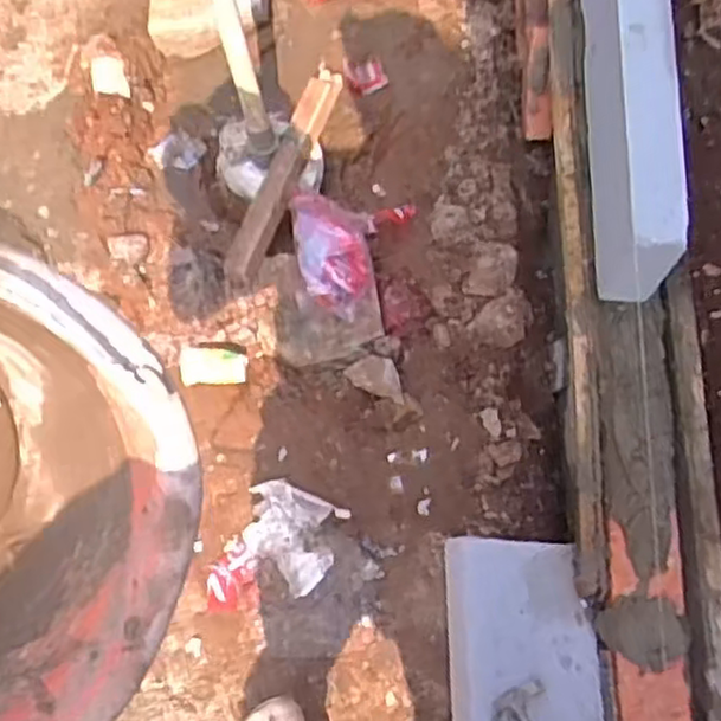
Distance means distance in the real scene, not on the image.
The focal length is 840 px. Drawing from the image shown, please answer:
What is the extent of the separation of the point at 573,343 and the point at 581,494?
0.737 feet

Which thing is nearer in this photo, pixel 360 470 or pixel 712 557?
pixel 712 557

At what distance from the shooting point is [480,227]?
4.420 feet

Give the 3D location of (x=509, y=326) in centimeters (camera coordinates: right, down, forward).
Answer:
(23.2, -5.3, 131.3)

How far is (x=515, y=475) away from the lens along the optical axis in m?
1.274

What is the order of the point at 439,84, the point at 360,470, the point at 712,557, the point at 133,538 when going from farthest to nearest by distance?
the point at 439,84, the point at 360,470, the point at 712,557, the point at 133,538

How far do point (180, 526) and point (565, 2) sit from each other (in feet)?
4.034

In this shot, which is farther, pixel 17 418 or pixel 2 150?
pixel 2 150

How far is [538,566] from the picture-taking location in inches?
45.44

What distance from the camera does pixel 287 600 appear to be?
124.9 centimetres

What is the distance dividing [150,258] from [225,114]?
279 millimetres

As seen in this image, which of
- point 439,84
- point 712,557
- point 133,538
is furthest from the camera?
point 439,84

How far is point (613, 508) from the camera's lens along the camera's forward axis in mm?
1159

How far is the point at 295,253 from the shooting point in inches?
50.73

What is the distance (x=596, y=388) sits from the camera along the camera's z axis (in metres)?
1.203

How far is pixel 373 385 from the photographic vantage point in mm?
1289

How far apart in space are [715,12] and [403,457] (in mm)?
884

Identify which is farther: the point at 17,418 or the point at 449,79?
the point at 449,79

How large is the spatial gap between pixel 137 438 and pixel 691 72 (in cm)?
133.3

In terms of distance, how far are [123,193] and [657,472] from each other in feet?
3.060

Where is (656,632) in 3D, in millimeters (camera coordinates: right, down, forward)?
(397, 365, 1109)

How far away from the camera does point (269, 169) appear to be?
1.306 m

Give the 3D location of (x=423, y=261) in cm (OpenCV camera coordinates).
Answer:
(10.0, -15.7, 134.9)
